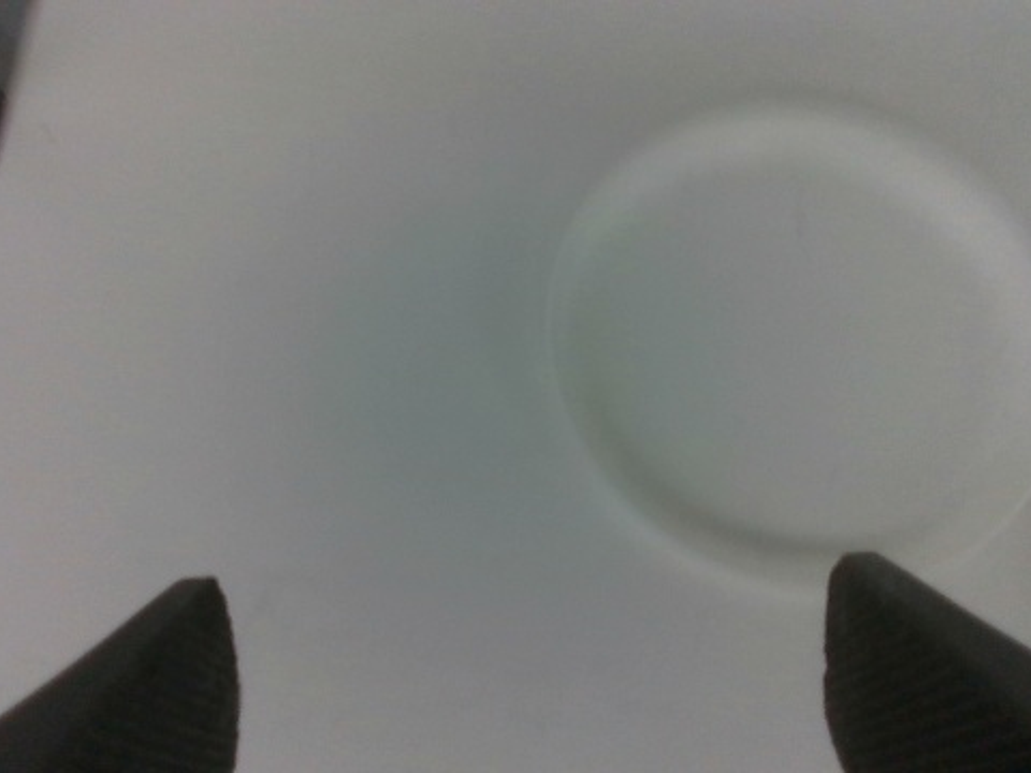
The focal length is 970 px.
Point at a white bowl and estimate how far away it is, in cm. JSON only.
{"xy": [808, 355], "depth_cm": 36.3}
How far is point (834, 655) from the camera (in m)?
0.116
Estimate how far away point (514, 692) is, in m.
0.326
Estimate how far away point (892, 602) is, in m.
0.101
